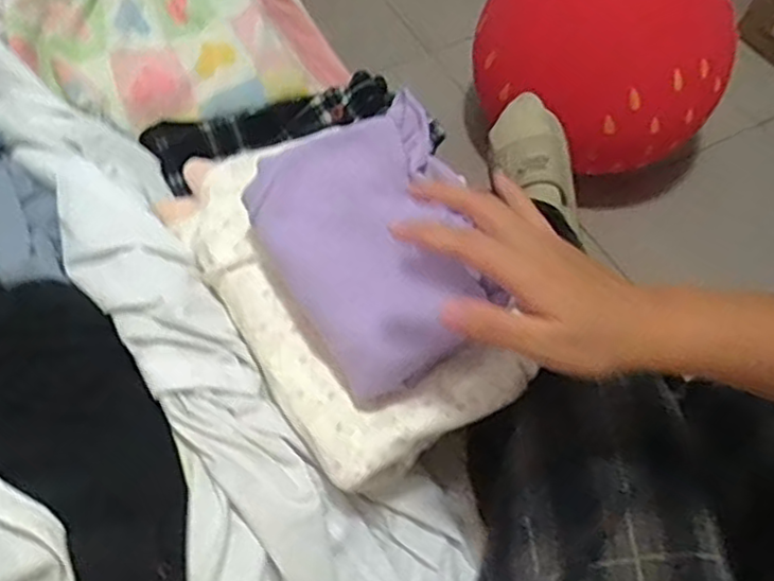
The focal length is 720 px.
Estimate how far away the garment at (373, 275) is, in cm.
50.9
